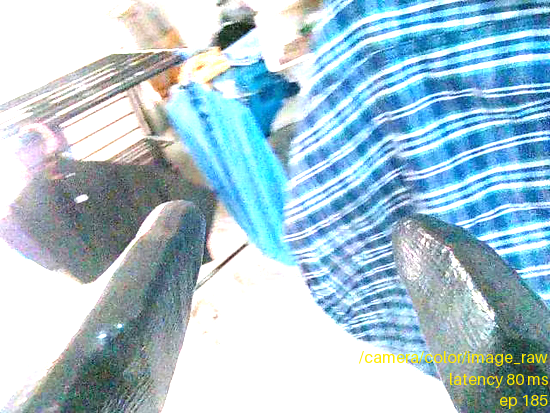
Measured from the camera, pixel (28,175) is 75.7 centimetres away.
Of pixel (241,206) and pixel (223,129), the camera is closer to pixel (223,129).
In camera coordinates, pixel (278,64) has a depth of 113.2 centimetres.
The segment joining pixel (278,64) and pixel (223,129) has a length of 38.1 centimetres.
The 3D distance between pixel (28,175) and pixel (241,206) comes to 52.1 centimetres.
